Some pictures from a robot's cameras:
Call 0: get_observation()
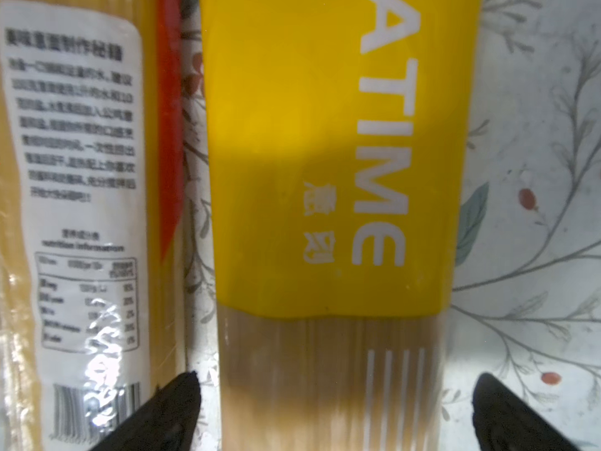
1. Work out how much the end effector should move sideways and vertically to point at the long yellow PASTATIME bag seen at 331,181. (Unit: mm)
left: 0, up: 64
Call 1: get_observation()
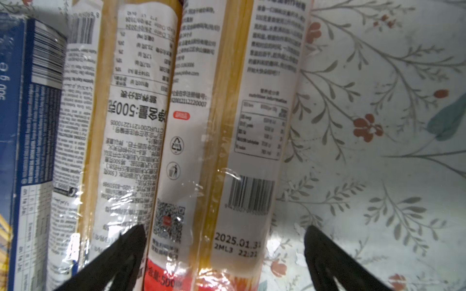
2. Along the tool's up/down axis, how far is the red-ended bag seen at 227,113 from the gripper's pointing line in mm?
up: 58
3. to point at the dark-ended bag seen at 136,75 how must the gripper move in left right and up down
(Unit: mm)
left: 55, up: 76
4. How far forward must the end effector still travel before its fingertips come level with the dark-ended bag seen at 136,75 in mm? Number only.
51
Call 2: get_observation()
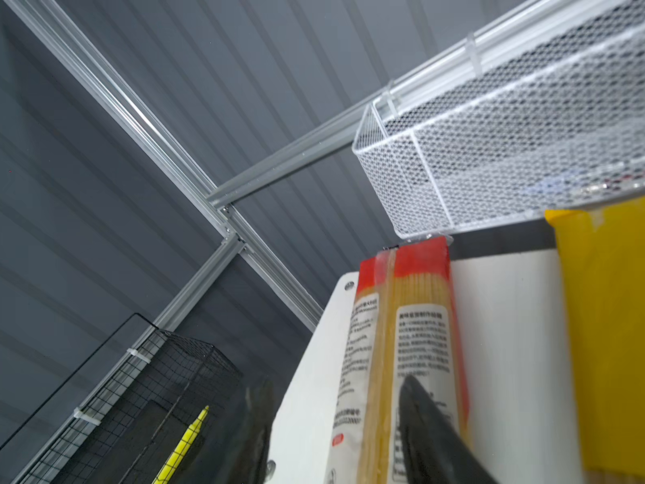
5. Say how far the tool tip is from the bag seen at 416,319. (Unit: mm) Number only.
100
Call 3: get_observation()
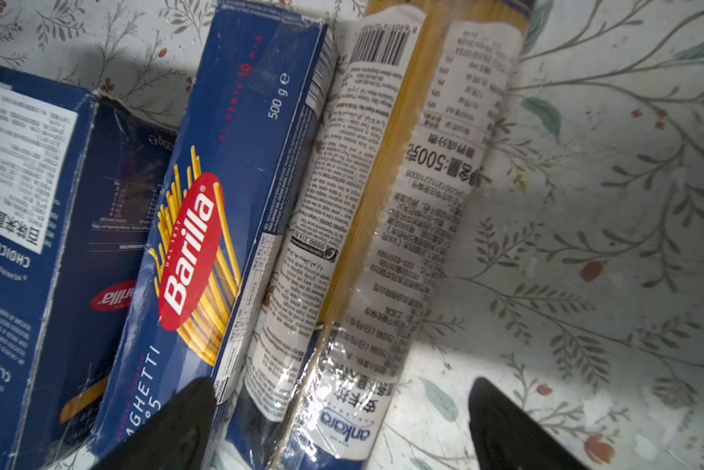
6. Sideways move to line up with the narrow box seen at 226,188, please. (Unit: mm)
left: 58
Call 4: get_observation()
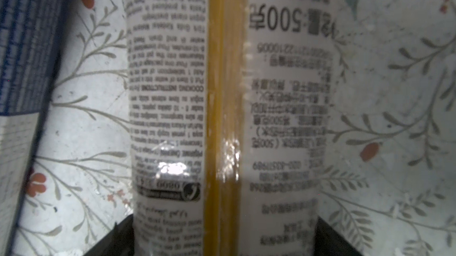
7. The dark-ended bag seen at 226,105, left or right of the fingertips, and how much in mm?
right: 2
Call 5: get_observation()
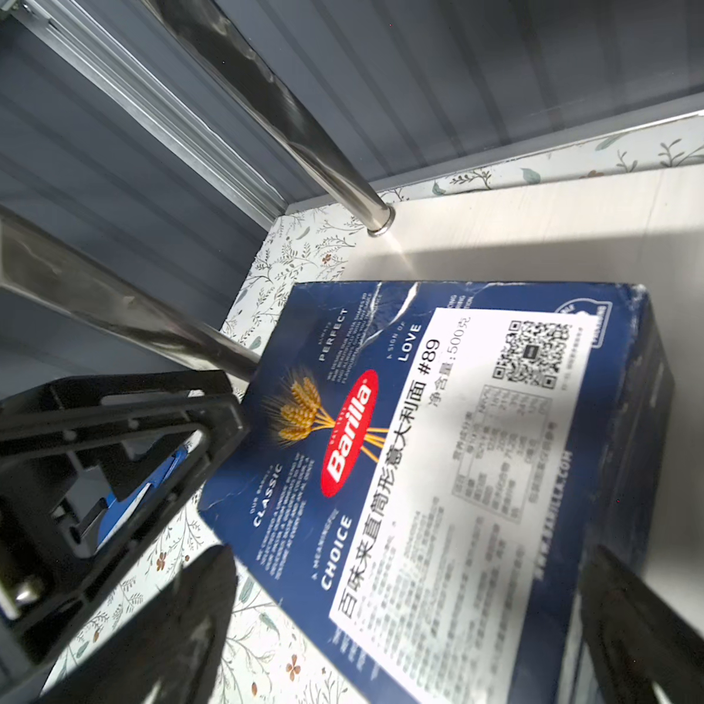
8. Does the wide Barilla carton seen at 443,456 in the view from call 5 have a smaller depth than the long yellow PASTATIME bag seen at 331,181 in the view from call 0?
No
